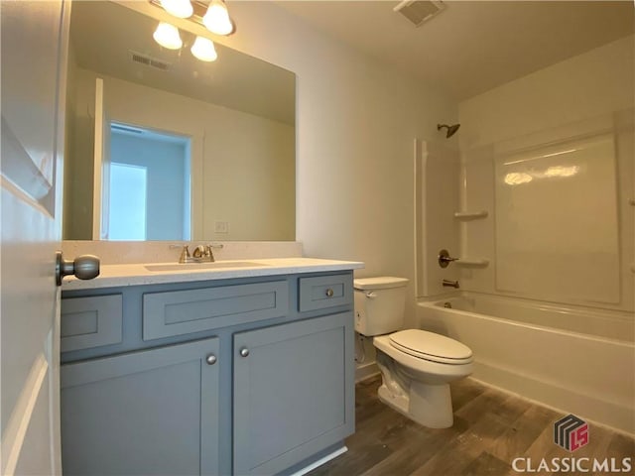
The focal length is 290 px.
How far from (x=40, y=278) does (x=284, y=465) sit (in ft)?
3.64

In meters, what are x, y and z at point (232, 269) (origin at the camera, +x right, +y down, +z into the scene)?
(-0.29, 0.11, 1.01)

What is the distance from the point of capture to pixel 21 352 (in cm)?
28

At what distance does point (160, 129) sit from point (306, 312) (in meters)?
1.08

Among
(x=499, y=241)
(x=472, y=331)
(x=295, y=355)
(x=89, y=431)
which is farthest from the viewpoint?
(x=499, y=241)

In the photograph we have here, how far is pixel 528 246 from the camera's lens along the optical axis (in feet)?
7.79

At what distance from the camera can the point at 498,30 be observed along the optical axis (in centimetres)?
189

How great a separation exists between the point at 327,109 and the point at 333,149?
0.25 m

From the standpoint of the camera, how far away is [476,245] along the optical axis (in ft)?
8.80

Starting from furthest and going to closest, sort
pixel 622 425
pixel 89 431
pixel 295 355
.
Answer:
1. pixel 622 425
2. pixel 295 355
3. pixel 89 431

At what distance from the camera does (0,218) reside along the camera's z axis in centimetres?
21

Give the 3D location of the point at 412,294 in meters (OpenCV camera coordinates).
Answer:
(0.76, 0.45, 2.33)

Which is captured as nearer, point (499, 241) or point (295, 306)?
point (295, 306)

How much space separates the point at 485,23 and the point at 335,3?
37.8 inches

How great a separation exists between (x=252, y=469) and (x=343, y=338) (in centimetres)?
57

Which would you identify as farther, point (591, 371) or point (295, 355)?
point (591, 371)

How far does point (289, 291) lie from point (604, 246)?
7.47 ft

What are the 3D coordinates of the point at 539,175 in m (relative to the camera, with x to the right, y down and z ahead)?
(1.77, -0.50, 2.33)

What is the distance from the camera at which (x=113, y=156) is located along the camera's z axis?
48.9 inches

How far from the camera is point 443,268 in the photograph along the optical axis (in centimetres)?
257

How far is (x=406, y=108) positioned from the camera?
2.34 metres

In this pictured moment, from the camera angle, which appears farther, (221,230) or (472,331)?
(472,331)

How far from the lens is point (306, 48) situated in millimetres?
1806
